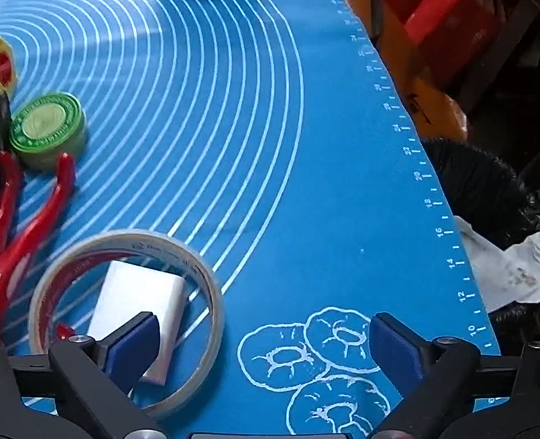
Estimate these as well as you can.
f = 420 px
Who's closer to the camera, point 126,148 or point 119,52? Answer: Point 126,148 is in front.
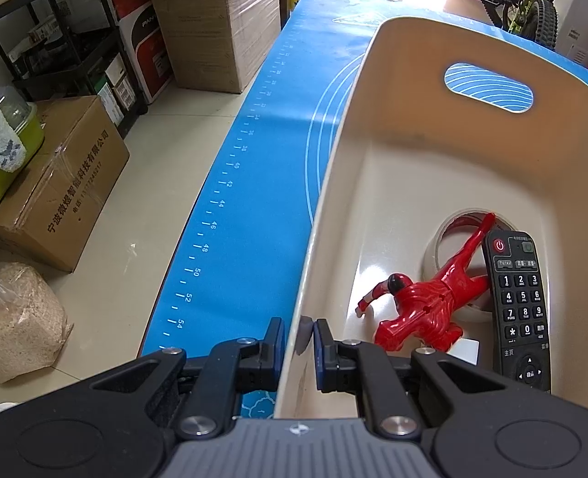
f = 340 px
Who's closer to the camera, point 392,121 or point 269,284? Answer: Point 269,284 is in front.
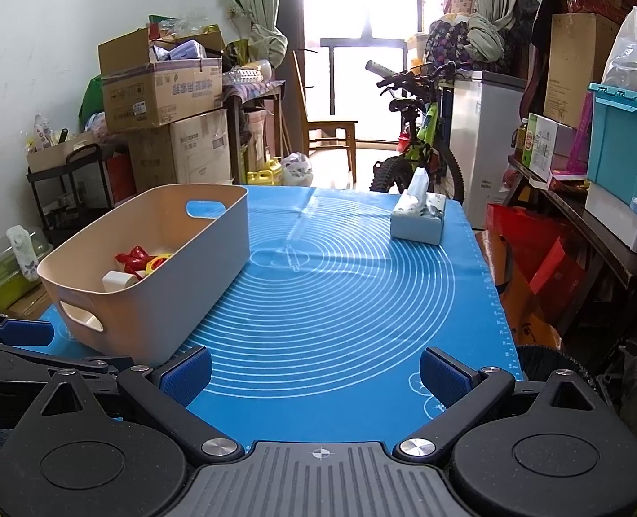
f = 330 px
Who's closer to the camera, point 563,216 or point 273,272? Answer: Point 273,272 is in front.
